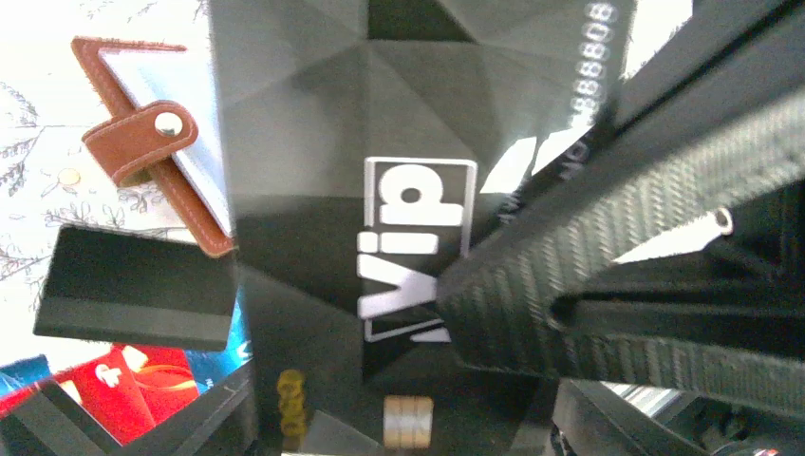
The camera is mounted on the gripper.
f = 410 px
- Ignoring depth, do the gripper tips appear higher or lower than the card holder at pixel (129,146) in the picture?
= lower
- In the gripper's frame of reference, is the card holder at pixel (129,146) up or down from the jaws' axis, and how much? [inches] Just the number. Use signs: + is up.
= 1.3
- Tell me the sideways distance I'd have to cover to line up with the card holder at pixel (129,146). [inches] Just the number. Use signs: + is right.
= -4.3
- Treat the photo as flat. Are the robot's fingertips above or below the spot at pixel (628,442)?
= above
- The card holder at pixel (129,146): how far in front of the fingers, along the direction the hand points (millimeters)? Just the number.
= 83
